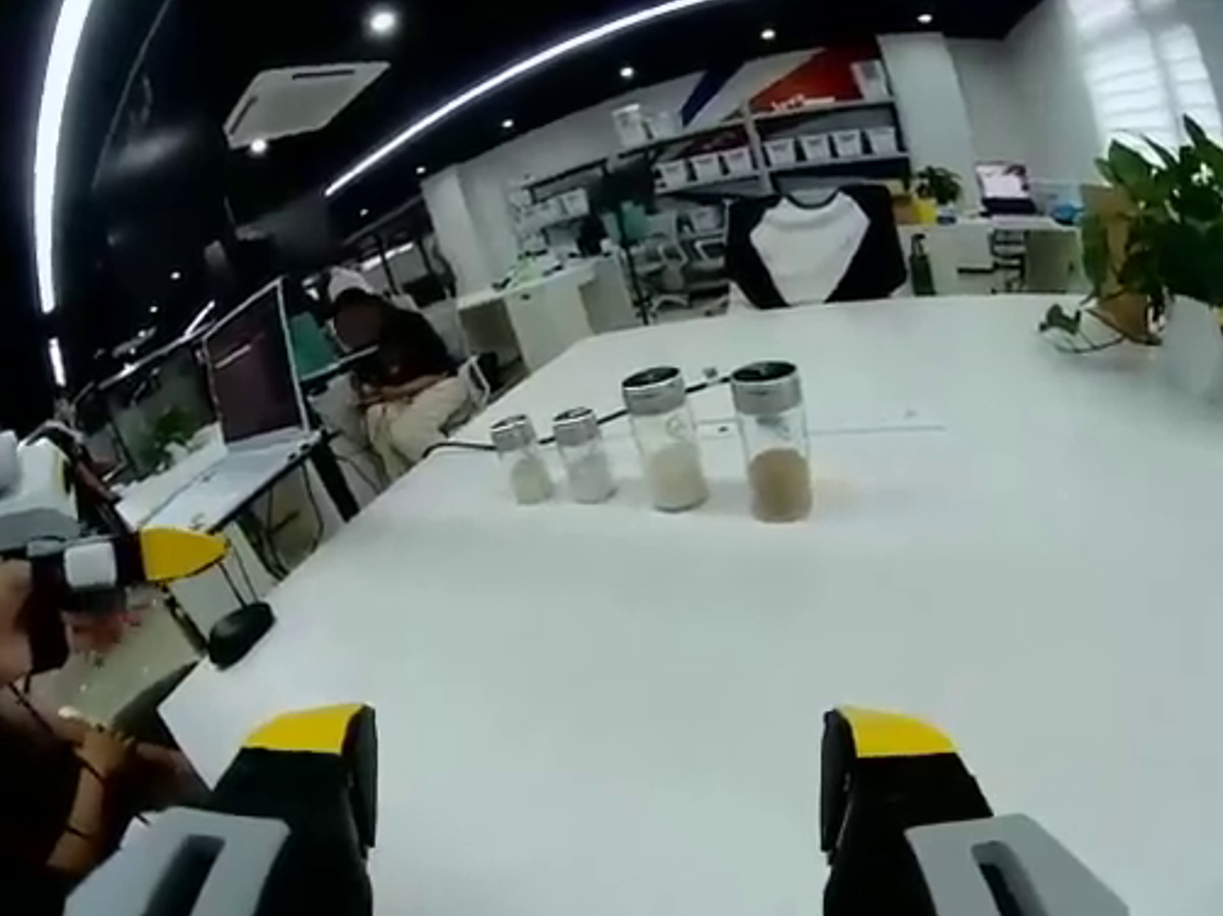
Which side of the others located at (668,439), right or left as the camera sees it, would you poke so that it slides closer to the person located at (398,352)?
Answer: Right
Suppose the others located at (668,439) slid a tiny bit right within the picture. Would its on-screen distance from the person located at (398,352) grow?
Answer: Yes
Which wording, closer to or farther from, turns 'the person located at (398,352) is ___ the lens than the others located at (668,439)' into an incorrect statement?
Answer: Closer to
